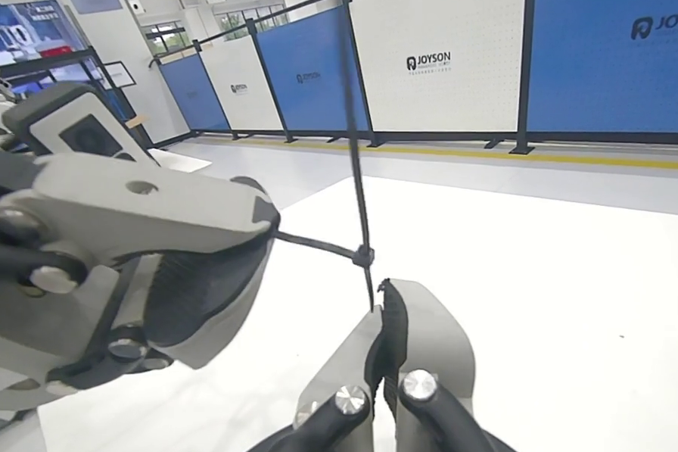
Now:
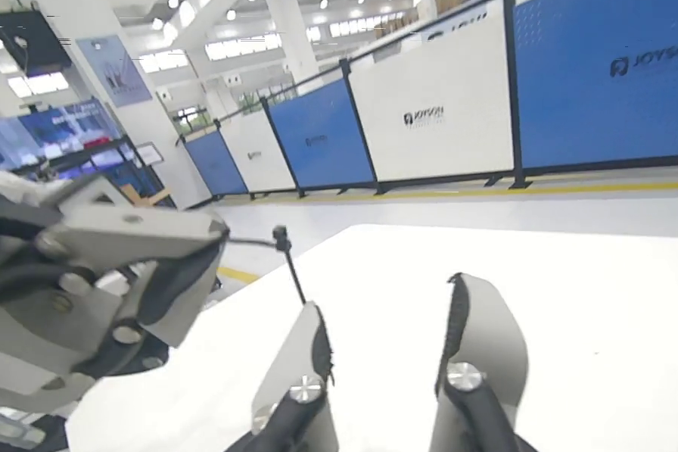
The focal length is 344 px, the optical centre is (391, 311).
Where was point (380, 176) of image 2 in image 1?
[376, 126]
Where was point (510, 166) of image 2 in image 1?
[513, 128]
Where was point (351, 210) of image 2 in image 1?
[343, 162]
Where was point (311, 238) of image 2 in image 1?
[300, 190]
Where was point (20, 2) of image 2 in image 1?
out of view
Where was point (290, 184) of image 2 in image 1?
[278, 125]
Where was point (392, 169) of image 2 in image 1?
[390, 120]
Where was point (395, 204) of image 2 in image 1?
[390, 158]
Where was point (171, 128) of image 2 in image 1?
[144, 46]
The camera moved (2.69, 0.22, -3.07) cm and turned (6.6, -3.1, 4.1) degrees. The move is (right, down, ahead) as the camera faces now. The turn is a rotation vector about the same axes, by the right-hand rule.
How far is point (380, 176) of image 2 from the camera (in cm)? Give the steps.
Same point in image 1: (376, 126)
Lens distortion: small
With the camera's turn undone = (376, 126) rotated by (-6.6, 3.1, -4.1) degrees = (384, 175)
Shift in x = 384 − 380 = 4 px, too small to triangulate
Depth ≈ 323.9 cm
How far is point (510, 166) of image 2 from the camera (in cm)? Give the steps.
Same point in image 1: (513, 128)
Lens distortion: small
With the camera's turn undone = (513, 128) rotated by (-6.6, 3.1, -4.1) degrees = (515, 165)
Shift in x = 515 − 510 = 5 px, too small to triangulate
Depth ≈ 246.3 cm
